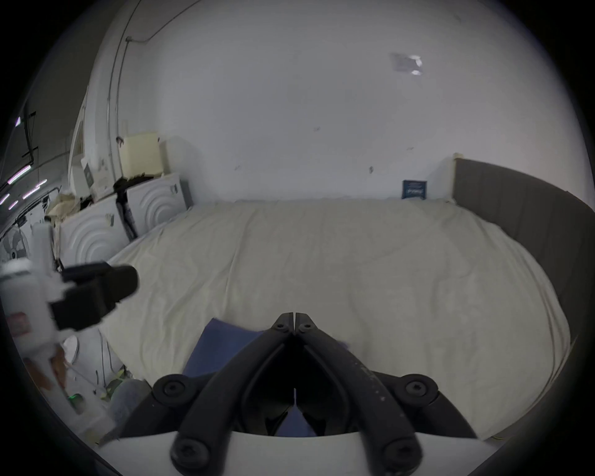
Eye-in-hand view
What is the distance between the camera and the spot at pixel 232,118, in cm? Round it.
The range from the camera to the spot at pixel 232,118 is 107 centimetres.

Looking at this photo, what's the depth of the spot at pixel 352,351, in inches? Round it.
Measured from the camera, the spot at pixel 352,351 is 9 inches away.

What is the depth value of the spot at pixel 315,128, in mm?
From the lens, the spot at pixel 315,128 is about 989 millimetres away.

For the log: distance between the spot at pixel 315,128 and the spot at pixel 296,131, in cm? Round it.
The spot at pixel 315,128 and the spot at pixel 296,131 sit about 13 centimetres from each other.

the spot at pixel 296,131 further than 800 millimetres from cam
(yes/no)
yes

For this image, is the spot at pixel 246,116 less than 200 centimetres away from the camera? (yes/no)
yes

